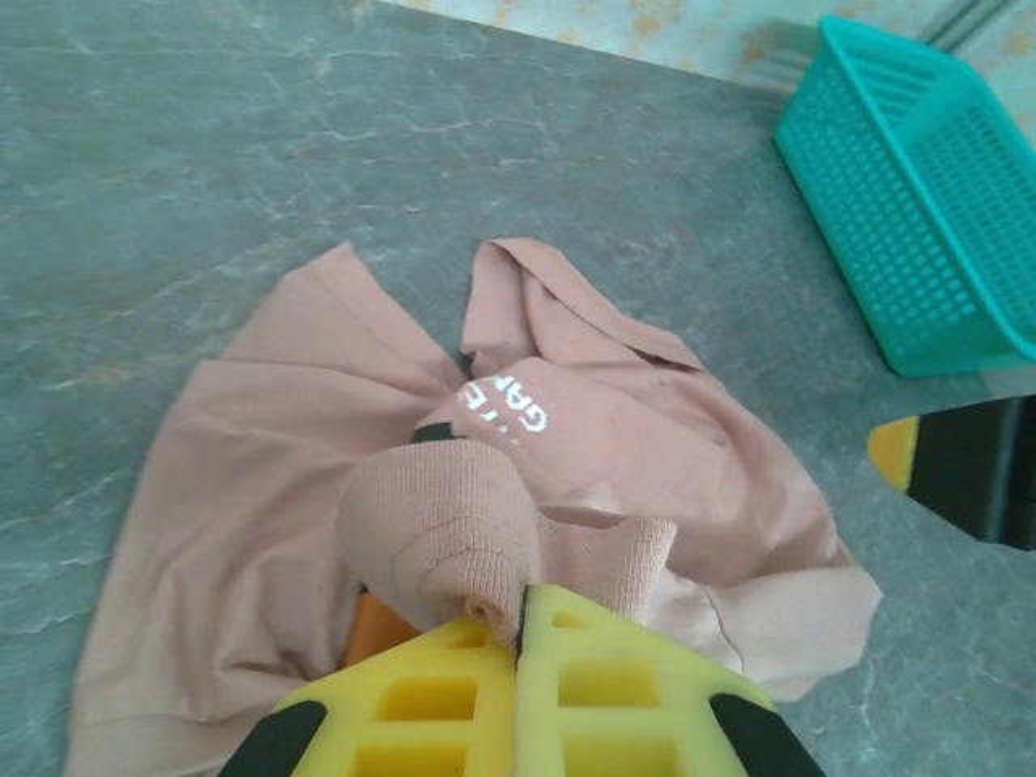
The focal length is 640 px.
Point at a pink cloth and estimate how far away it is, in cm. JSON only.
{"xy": [609, 476], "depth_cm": 33.2}
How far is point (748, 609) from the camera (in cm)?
32.8
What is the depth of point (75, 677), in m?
0.238
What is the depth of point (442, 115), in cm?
45.6
